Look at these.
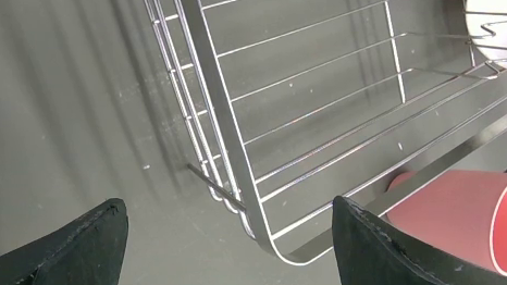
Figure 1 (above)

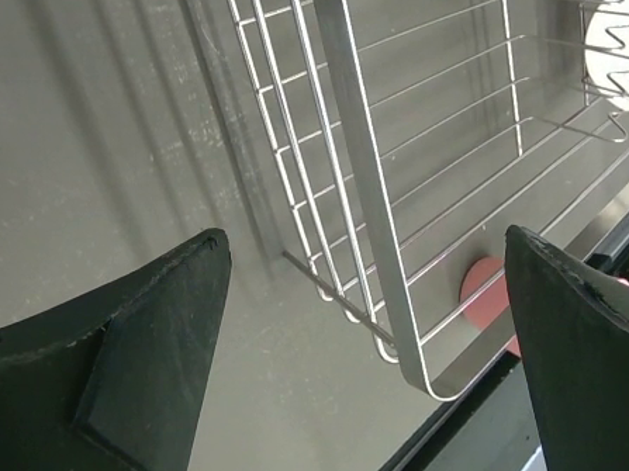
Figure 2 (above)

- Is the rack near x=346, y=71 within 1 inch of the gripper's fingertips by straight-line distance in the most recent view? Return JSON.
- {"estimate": false}
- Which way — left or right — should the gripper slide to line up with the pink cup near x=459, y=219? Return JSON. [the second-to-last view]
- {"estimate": "right"}
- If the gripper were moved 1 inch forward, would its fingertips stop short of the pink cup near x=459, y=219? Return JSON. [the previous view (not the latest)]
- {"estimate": true}
